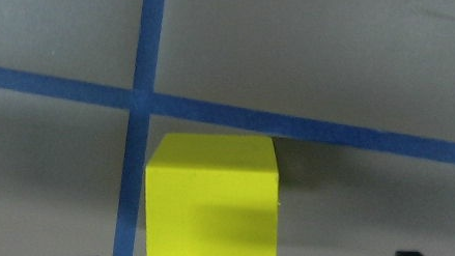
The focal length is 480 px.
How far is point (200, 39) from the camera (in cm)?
21.9
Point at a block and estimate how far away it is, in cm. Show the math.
Pixel: (211, 183)
Opposite edges: (146, 214), (277, 218)
Size in pixels = √((277 - 146)² + (218 - 214)²) = 131 px
Physical size ≈ 4.6 cm
Depth = focal length × physical size / size in pixels = 480 × 4.6 / 131 = 16.9 cm
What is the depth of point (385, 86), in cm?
21.5
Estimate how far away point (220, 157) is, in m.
0.18
